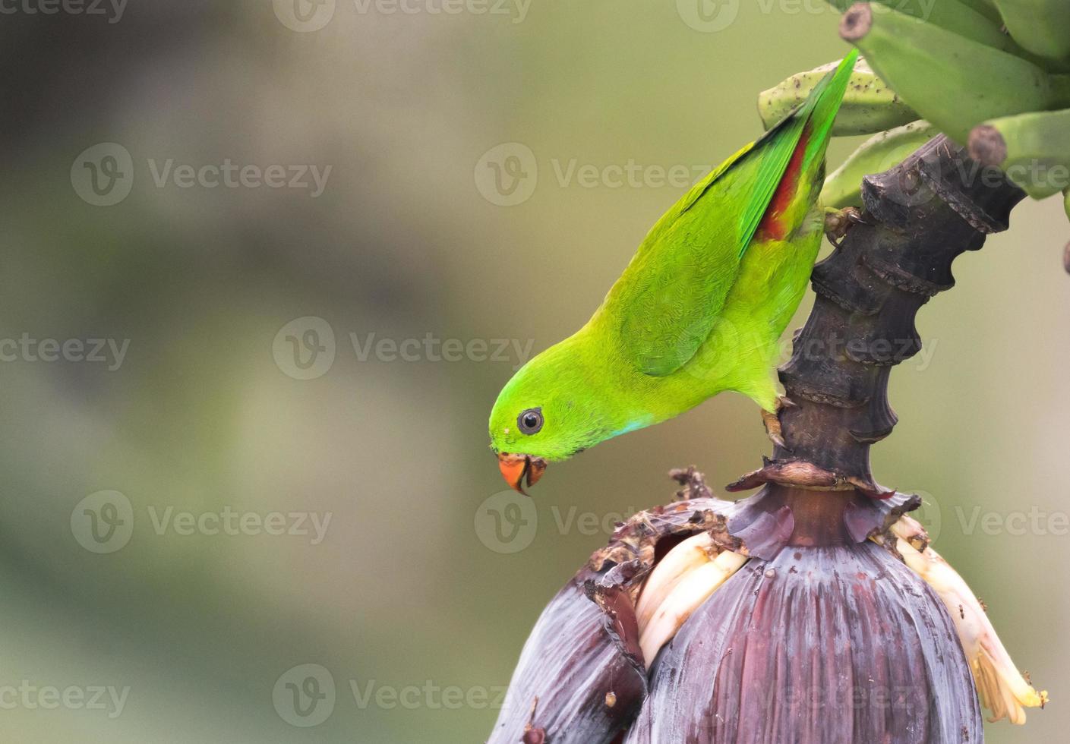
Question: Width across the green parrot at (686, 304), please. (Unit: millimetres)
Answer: 52

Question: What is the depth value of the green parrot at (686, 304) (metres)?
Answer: 0.353

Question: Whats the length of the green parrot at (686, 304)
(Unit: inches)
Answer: 5.9

